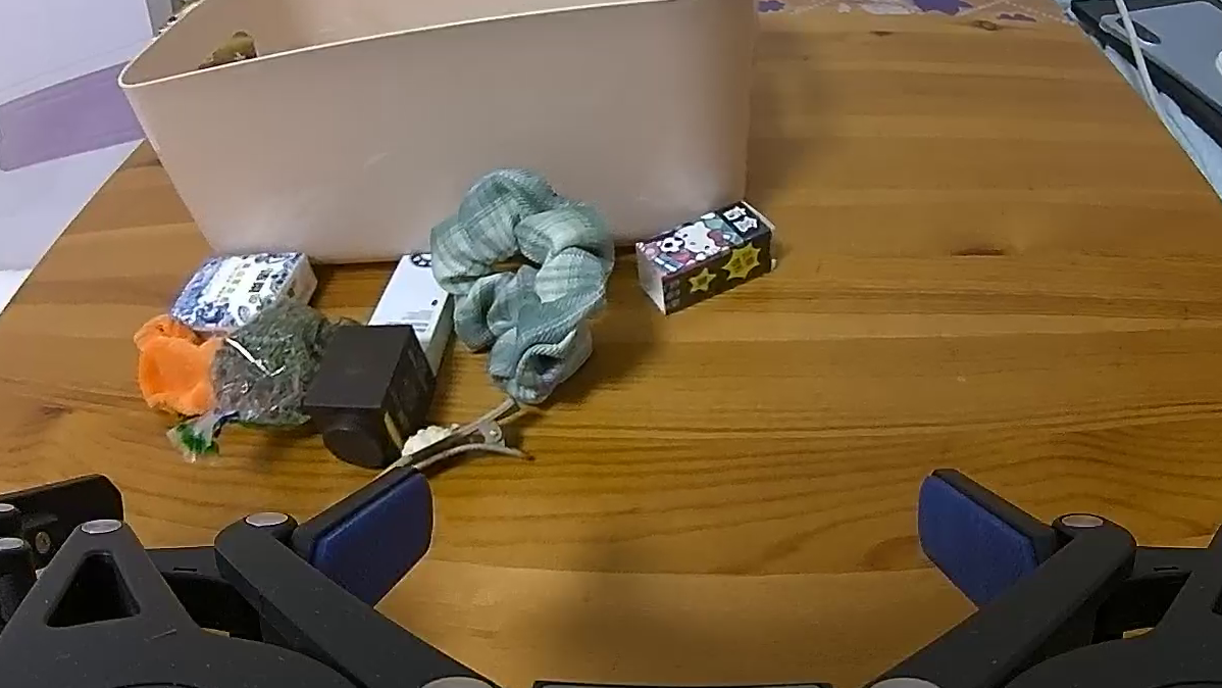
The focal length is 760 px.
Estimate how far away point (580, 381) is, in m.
0.28
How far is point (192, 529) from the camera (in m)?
0.23
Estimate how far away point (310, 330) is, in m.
0.27
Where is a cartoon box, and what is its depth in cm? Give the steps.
Location: (708, 257)
Edges: (640, 285), (774, 227)
Apparent size = sqrt((774 - 640)^2 + (285 - 227)^2) = 146 px
Physical size ≈ 5.8 cm
Distance = focal length * physical size / apparent size = 760 * 5.8 / 146 = 30.2 cm
